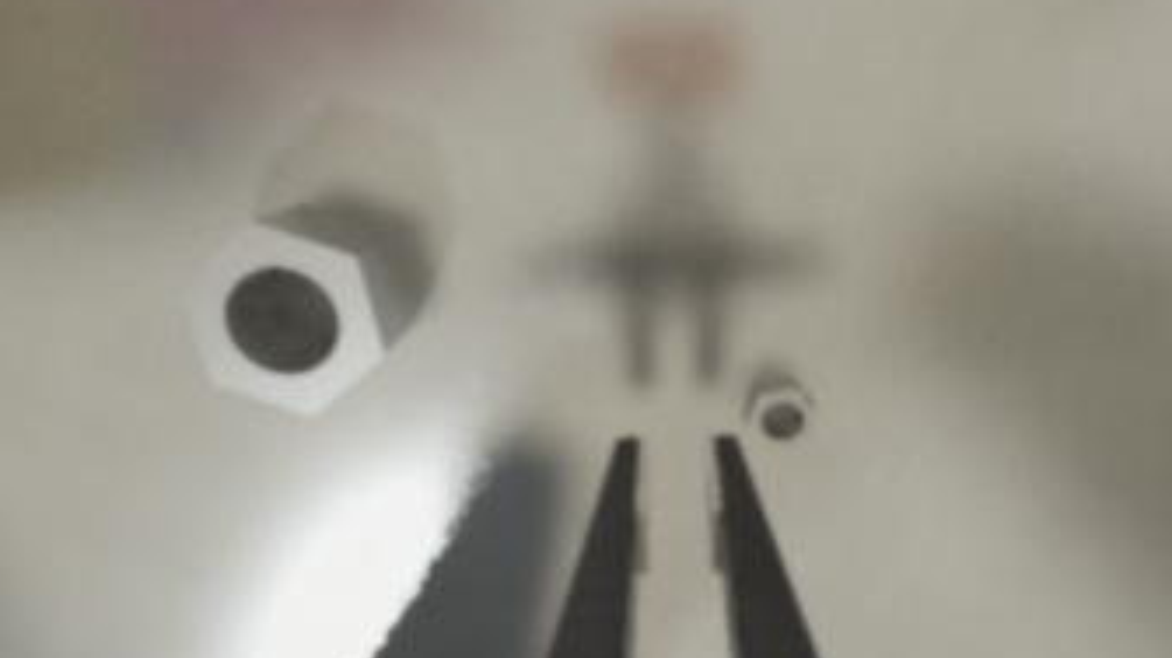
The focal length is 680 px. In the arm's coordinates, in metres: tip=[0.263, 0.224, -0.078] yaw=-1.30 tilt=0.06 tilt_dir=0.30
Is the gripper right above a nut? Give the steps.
Nut: at (792, 425)
Going straight down, the gripper lands at: (676, 408)
Offset right in the picture: about 0.024 m
Offset up in the picture: about -0.003 m
Picture right, in the arm's axes = (cos(yaw), sin(yaw)) = (cos(-1.30), sin(-1.30)) = (0.267, -0.964)
Picture up, in the arm's axes = (-sin(yaw), cos(yaw)) = (0.964, 0.267)
Move = offset right * picture right + offset up * picture up = 0.024 * (0.267, -0.964) + (-0.003) * (0.964, 0.267) = (0.004, -0.024) m
Goal = tip + move = (0.263, 0.224) + (0.004, -0.024) = (0.267, 0.200) m
Distance to move = sqrt(0.004^2 + (-0.024)^2) = 0.024 m
Lined up (within 0.02 m)? 0.024 >= 0.02, so no
